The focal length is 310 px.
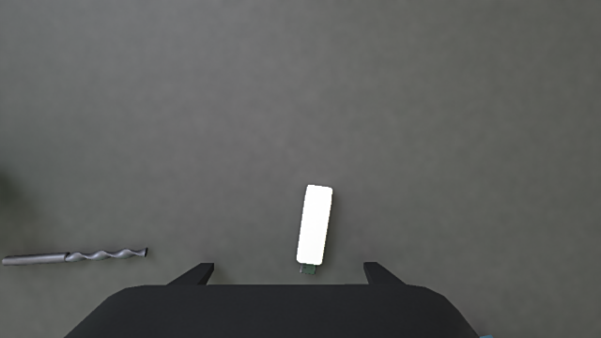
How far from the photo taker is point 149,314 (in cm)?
7.9

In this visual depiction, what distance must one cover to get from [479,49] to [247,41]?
0.357 feet

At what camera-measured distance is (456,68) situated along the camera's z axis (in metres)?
0.15

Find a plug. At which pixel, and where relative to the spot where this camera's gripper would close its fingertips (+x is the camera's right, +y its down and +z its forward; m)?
(314,228), offset (0.013, -0.021, -0.010)

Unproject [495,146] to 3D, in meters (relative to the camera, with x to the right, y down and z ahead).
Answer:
(0.096, -0.011, 0.153)

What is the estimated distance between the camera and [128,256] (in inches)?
6.39

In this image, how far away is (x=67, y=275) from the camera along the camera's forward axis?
0.17 meters

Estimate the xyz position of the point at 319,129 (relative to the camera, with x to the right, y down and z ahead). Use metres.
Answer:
(0.009, -0.020, 0.153)

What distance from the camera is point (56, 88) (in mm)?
152

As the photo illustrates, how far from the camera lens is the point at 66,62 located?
0.490ft

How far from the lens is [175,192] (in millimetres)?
160

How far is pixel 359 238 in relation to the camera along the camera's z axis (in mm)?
162

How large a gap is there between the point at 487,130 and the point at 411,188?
4.6 cm

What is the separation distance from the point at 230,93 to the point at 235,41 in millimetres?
24

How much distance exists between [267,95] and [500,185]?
0.12m
